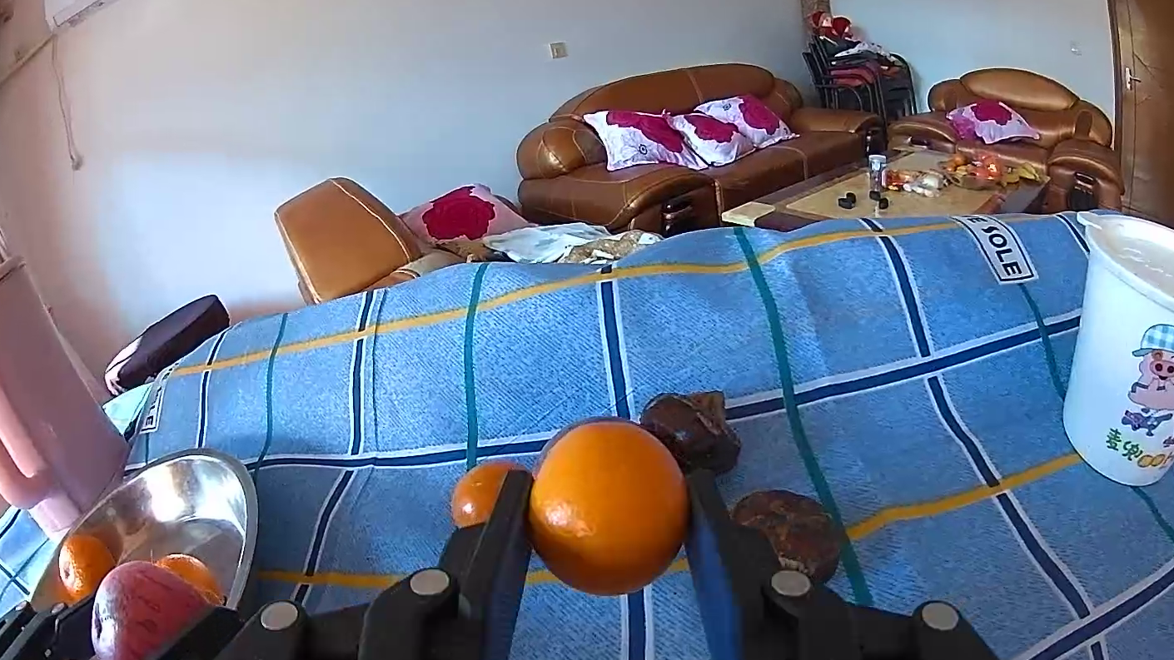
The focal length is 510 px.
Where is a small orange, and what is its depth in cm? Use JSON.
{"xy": [609, 507], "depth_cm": 9.7}
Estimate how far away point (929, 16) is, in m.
2.597
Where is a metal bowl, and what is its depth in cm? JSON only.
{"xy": [193, 503], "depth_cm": 24.1}
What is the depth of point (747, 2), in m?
3.021
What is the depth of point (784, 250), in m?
0.256
